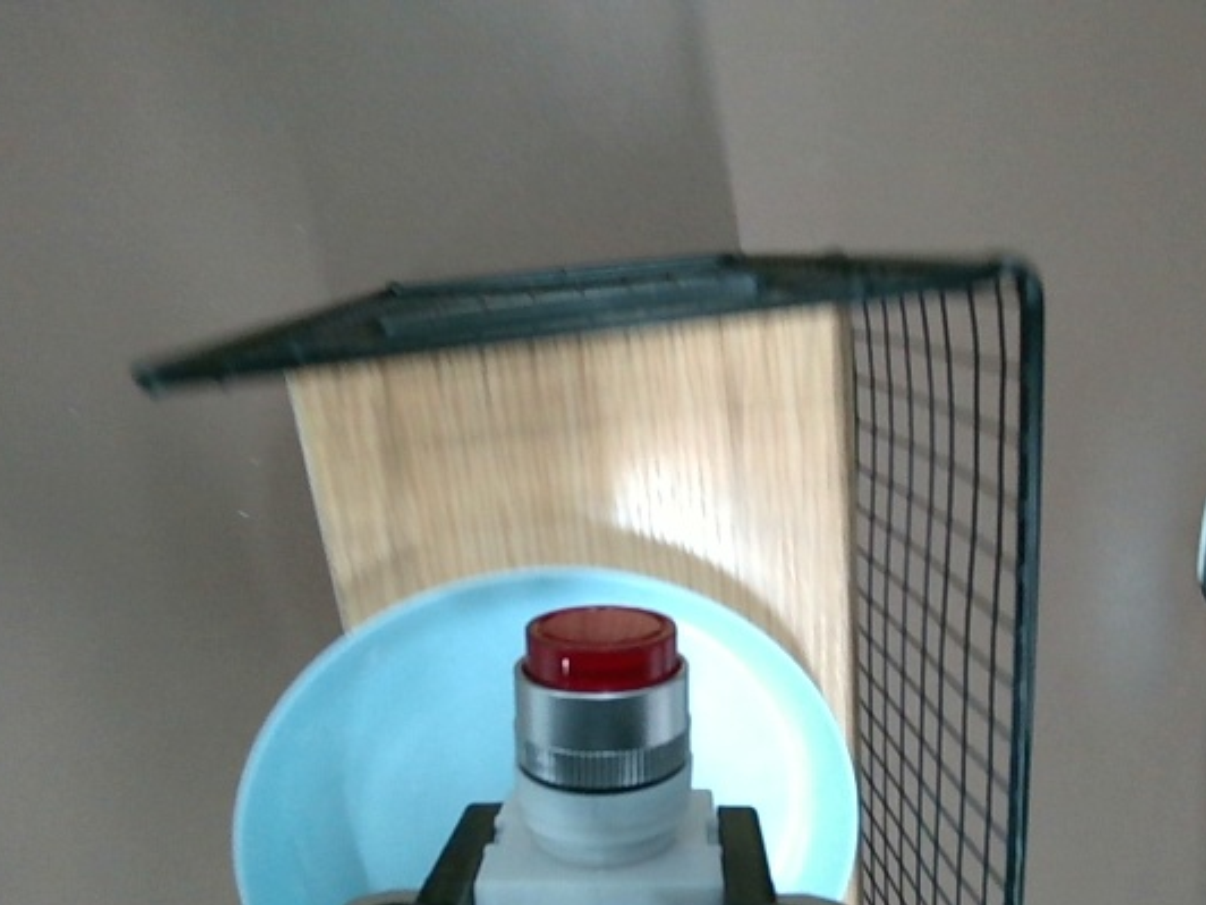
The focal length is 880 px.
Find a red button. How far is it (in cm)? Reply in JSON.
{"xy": [595, 647], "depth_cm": 13.0}
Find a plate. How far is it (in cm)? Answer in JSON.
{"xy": [388, 736], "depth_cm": 26.5}
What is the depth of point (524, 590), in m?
0.247
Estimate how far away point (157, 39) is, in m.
0.334
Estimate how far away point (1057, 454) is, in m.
0.438
